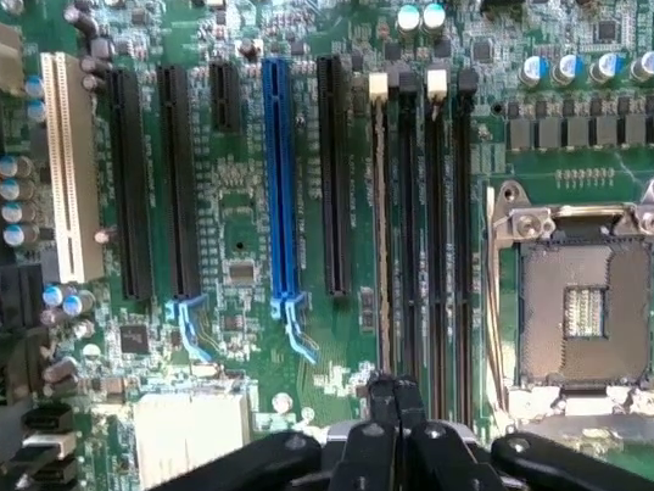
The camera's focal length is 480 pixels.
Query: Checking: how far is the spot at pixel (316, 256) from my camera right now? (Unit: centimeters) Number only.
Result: 19.1
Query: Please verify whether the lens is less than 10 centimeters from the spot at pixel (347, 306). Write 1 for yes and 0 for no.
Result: 0
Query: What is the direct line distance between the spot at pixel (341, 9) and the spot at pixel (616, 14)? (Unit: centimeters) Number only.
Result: 10.2
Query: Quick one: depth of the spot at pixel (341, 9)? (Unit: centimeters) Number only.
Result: 18.2
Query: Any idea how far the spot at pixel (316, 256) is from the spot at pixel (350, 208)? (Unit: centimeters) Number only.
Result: 2.3
